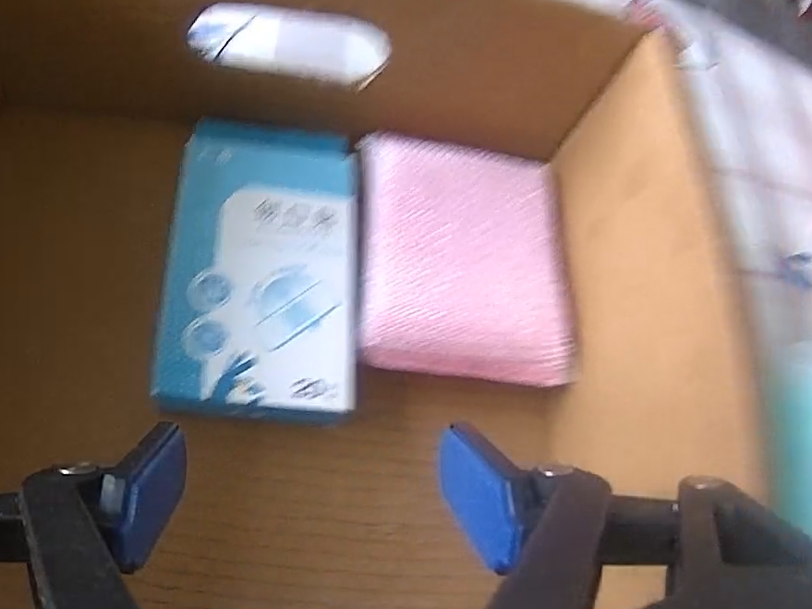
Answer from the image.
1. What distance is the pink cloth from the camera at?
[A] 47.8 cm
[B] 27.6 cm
B
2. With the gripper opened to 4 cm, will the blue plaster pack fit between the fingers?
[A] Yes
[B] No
B
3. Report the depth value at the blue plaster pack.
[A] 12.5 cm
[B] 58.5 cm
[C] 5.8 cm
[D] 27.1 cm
D
